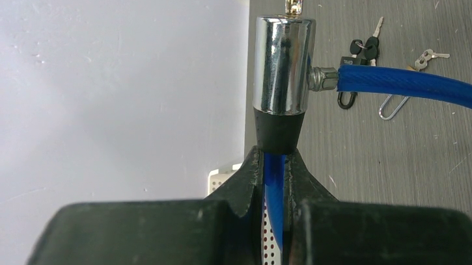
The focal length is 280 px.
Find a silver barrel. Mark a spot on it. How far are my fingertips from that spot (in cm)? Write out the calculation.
Where the fingertips would meet: pixel (271, 155), depth ~ 14.9 cm
Silver barrel: pixel (284, 44), depth ~ 10.4 cm
Forward = object depth - fingertip depth = 10.4 - 14.9 = -4.5 cm
Right of the fingertips ~ 0.6 cm
Down from the fingertips ~ -4.6 cm
Straight-line distance = sqrt(forward**2 + right**2 + down**2) = sqrt((-4.5)**2 + 0.6**2 + (-4.6)**2) = 6.5 cm
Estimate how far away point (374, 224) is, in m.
0.033
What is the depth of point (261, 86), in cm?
11.4
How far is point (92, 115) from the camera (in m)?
0.607
